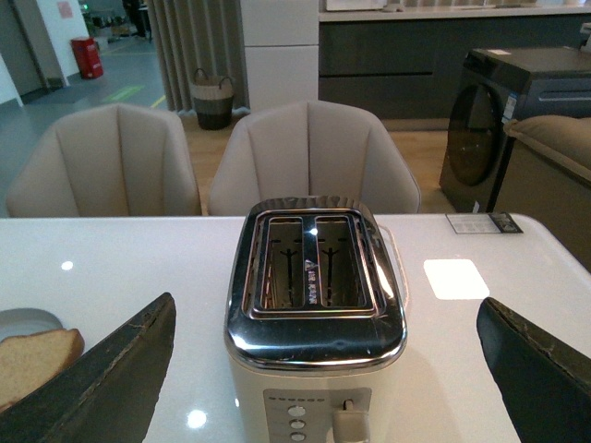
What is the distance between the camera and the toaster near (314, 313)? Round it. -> 30 centimetres.
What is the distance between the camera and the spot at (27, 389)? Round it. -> 39 centimetres.
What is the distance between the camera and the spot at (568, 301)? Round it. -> 58 centimetres.
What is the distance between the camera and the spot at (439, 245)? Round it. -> 70 centimetres.
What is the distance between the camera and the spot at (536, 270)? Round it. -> 64 centimetres.
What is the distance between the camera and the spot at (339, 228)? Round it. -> 43 centimetres.
